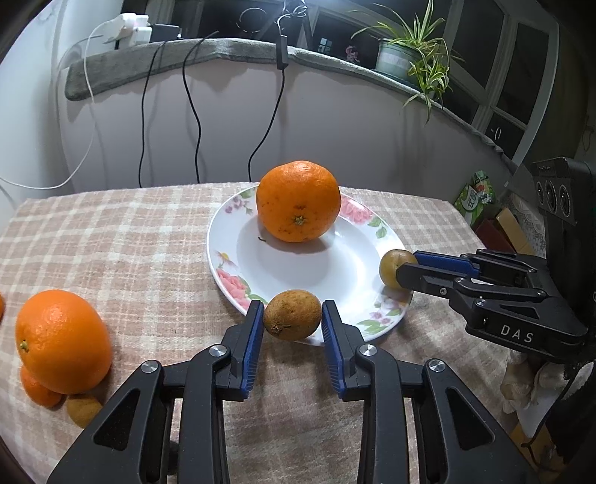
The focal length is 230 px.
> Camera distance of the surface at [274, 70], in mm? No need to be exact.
325
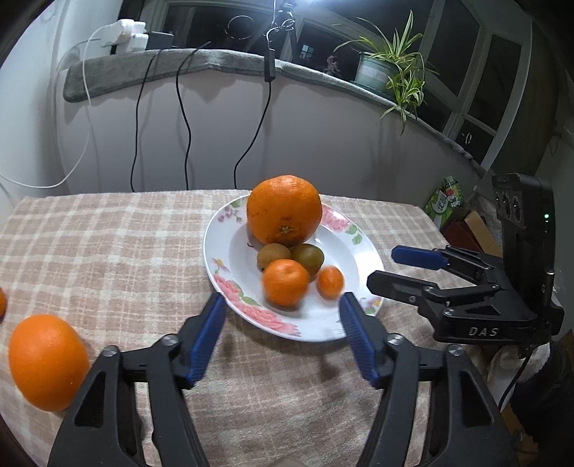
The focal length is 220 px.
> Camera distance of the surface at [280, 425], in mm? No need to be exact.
114
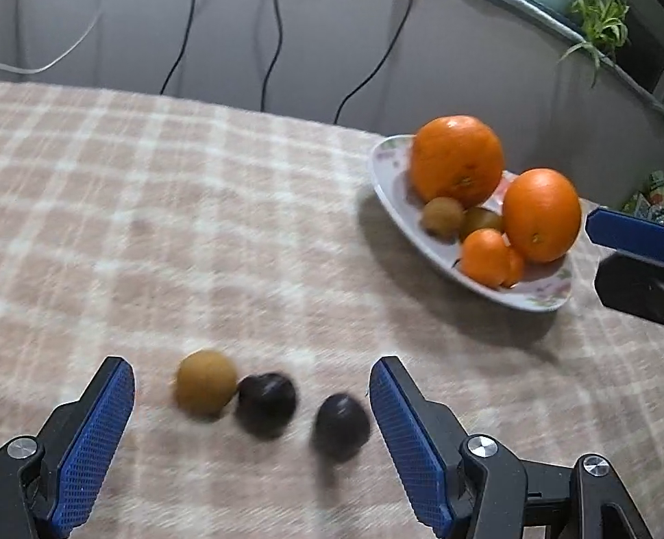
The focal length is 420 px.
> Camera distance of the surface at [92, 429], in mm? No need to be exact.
78
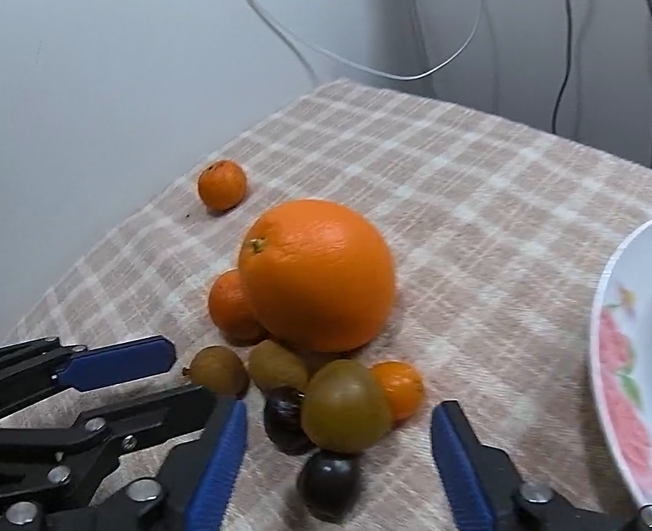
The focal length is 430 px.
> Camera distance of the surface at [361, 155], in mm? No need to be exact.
318
